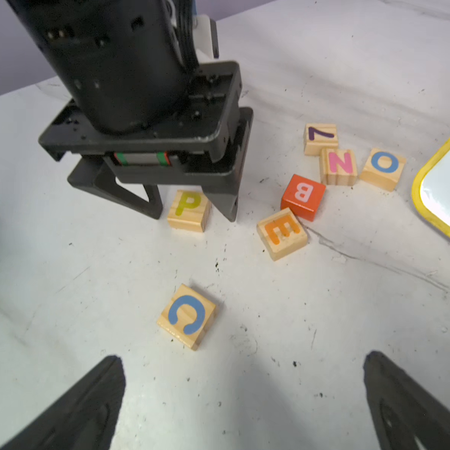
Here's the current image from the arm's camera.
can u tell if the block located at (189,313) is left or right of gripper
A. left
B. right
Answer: A
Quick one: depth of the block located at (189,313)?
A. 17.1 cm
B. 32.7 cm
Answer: A
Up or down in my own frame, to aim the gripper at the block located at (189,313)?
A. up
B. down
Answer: B
